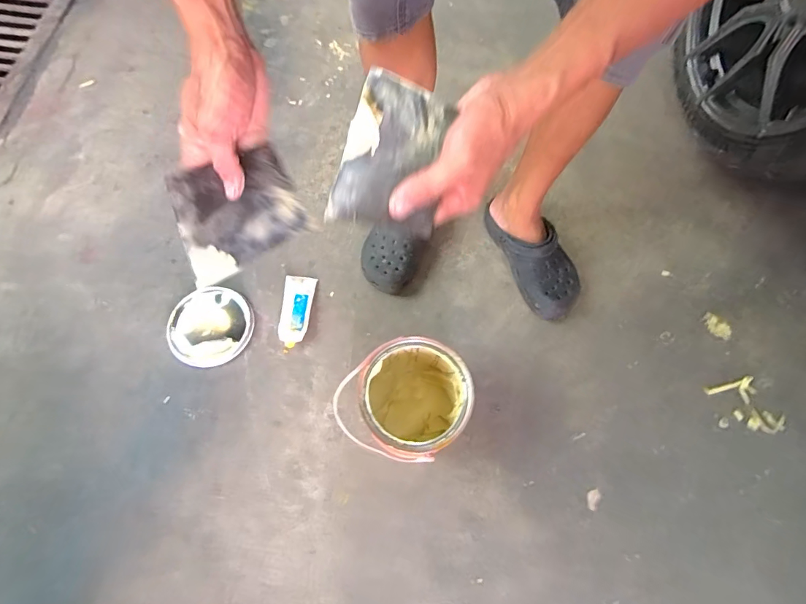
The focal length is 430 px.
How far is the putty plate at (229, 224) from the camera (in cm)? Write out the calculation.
Edges: (179, 236), (298, 197)
Actual size ≈ 12.0 cm
Apparent size = sqrt((298 - 179)^2 + (236 - 197)^2) = 125 px
Depth = focal length * actual size / apparent size = 430 * 12.0 / 125 = 41.3 cm
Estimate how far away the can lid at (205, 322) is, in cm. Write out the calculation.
Edges: (166, 326), (255, 325)
Actual size ≈ 15.8 cm
Apparent size = sqrt((255 - 166)^2 + (326 - 325)^2) = 89 px
Depth = focal length * actual size / apparent size = 430 * 15.8 / 89 = 76.3 cm
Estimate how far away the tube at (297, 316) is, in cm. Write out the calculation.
Edges: (302, 276), (288, 348)
Actual size ≈ 13.4 cm
Apparent size = sqrt((302 - 288)^2 + (348 - 276)^2) = 73 px
Depth = focal length * actual size / apparent size = 430 * 13.4 / 73 = 78.9 cm
